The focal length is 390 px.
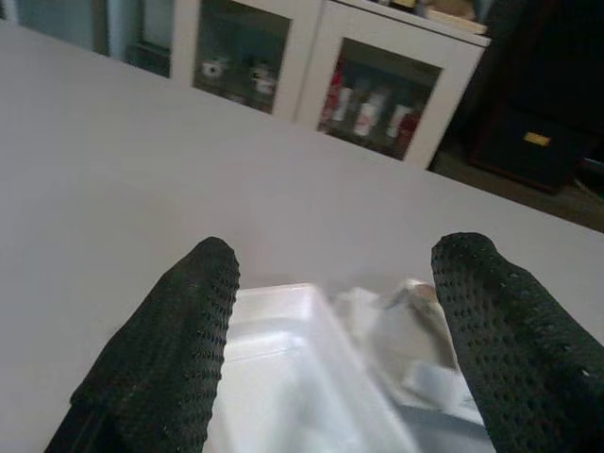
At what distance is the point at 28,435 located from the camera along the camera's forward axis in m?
0.168

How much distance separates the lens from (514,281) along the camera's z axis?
0.074 metres

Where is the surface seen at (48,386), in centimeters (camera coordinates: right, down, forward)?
(-12.5, 7.7, 18.6)

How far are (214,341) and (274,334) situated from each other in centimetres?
16.2

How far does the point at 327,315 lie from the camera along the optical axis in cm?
23.3

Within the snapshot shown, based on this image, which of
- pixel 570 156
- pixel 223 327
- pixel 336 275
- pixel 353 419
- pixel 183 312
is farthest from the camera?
pixel 570 156

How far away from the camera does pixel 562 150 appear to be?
864 mm

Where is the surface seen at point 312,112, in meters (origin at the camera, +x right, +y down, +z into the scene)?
(0.024, -0.289, 0.936)

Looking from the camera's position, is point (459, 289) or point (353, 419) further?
point (353, 419)

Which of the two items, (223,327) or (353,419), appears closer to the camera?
(223,327)

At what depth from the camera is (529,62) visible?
81.5 cm

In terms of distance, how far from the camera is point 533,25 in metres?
0.821

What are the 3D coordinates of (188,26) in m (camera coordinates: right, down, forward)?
(-0.273, -0.486, 0.898)

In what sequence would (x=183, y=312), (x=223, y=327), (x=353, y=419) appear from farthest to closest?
(x=353, y=419) > (x=223, y=327) > (x=183, y=312)

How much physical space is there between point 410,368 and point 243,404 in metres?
0.090

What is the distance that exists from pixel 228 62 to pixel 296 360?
0.993m

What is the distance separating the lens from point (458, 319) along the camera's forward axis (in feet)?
0.292

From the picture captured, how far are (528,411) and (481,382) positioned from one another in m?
0.014

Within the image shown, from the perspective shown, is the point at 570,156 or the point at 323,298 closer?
the point at 323,298

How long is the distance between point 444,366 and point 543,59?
0.873 m

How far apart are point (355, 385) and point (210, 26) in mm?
969

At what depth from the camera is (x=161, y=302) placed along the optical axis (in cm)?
7.0

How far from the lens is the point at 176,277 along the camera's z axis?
0.078 metres
